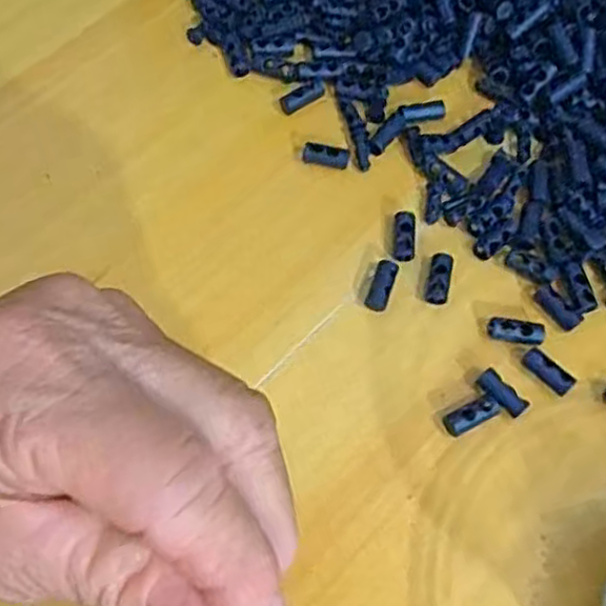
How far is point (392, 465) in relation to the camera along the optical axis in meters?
0.244

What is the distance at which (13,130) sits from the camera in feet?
0.930

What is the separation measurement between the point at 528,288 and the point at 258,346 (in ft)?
0.335

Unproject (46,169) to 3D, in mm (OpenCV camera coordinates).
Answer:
(-100, -52, 274)

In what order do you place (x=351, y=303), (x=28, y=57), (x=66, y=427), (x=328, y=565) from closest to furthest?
(x=66, y=427)
(x=328, y=565)
(x=351, y=303)
(x=28, y=57)

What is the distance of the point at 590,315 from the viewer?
0.269m

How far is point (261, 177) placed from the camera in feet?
0.927

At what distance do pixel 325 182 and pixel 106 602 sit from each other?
181 millimetres

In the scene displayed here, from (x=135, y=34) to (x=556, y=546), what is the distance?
257 mm

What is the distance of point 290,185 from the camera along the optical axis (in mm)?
282

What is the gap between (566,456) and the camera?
0.251m

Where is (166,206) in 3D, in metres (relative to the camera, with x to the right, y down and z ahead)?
(-0.052, -0.037, 0.273)

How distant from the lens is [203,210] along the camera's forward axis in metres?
0.274

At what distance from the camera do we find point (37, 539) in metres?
0.147

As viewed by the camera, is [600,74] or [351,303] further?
[600,74]

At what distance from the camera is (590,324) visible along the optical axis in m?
0.269

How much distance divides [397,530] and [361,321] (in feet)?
0.241

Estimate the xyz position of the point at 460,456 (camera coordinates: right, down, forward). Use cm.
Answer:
(5.3, 5.1, 24.6)

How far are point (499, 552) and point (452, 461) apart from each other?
0.102ft

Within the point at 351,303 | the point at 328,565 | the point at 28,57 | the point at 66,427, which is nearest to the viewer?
the point at 66,427

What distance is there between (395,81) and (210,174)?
86 mm

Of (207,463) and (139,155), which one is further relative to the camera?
(139,155)

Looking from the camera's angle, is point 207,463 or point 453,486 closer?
point 207,463
